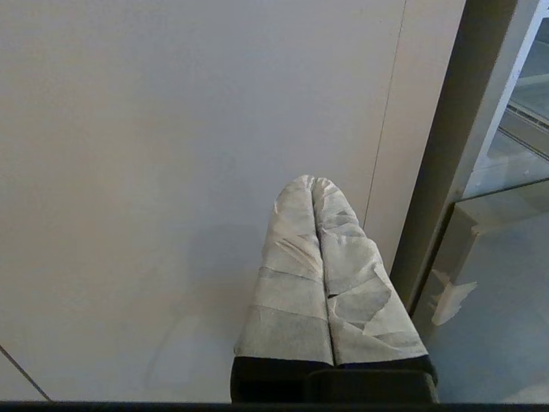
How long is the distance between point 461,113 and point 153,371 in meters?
0.487

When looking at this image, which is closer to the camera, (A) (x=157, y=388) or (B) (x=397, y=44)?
(B) (x=397, y=44)

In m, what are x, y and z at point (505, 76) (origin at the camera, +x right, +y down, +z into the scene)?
(0.249, -0.140, 0.414)

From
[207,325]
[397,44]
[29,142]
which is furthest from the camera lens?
[207,325]

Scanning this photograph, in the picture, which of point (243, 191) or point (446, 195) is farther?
point (446, 195)

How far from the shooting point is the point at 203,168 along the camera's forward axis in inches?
13.25

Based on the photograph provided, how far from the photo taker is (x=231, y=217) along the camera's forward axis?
38.3 centimetres

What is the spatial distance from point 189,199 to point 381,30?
0.744 feet

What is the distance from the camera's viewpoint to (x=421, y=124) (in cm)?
42.4

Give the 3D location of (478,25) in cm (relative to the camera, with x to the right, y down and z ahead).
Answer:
(21.3, -19.0, 40.1)

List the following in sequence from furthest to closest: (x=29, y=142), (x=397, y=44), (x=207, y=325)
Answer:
(x=207, y=325) > (x=397, y=44) > (x=29, y=142)

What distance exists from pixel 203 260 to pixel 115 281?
8.7 cm

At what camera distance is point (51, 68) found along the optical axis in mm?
244

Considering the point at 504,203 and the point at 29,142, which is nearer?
the point at 29,142

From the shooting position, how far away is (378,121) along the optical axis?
39.5cm

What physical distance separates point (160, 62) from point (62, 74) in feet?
0.210

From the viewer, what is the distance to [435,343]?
62.3 cm

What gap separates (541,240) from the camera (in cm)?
52.3

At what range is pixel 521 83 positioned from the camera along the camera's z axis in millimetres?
492

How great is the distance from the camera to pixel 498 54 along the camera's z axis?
1.298 ft

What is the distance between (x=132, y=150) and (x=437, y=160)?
0.382 meters

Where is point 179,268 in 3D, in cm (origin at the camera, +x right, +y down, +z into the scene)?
(-9.9, 6.4, 39.2)

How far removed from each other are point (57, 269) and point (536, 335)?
0.885 m
